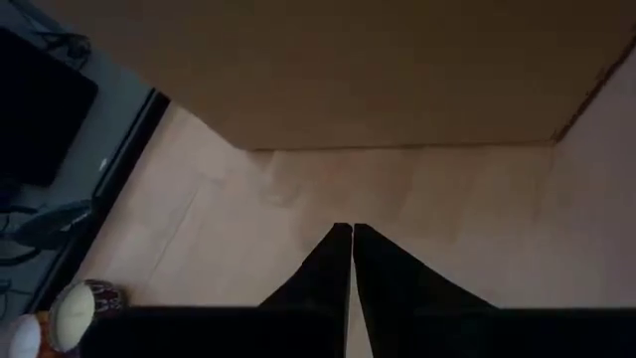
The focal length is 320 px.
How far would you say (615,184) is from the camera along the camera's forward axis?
21.0 centimetres

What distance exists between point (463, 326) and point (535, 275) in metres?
0.212

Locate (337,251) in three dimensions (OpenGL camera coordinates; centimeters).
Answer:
(0.4, -1.7, -8.1)

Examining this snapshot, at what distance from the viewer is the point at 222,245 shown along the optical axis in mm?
295

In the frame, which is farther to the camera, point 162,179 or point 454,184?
point 162,179

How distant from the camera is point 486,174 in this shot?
239mm

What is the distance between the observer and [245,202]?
0.302 metres

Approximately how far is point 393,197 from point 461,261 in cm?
6.8

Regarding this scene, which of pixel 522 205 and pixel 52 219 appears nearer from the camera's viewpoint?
pixel 522 205

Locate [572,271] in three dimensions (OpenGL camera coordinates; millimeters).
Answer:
(161, -58, -203)

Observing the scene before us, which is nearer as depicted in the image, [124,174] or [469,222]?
[469,222]

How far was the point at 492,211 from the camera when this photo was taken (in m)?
0.230

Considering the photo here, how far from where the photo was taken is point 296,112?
0.751ft

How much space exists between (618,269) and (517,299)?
2.39 inches

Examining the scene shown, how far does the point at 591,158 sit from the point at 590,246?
6.1 cm

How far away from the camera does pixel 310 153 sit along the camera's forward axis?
296 mm

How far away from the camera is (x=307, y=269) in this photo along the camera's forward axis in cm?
6.9
